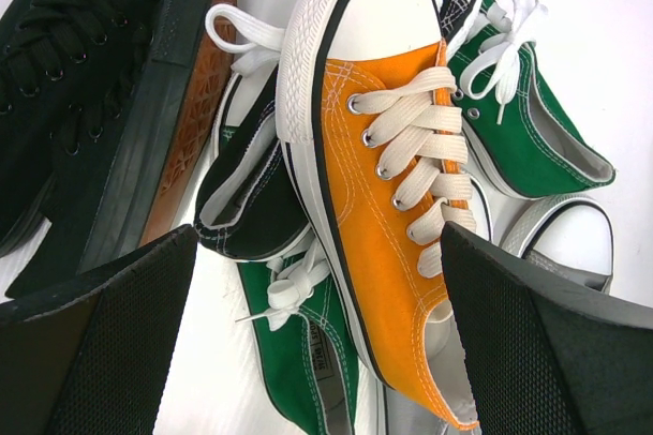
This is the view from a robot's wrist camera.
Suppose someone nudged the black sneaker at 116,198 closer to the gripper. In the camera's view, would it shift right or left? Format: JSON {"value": "right"}
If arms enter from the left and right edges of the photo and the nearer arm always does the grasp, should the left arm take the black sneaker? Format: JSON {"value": "yes"}
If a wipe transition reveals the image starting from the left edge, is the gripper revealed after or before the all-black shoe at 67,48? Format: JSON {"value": "after"}
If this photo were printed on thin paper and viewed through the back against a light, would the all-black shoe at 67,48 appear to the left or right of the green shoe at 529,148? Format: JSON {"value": "right"}
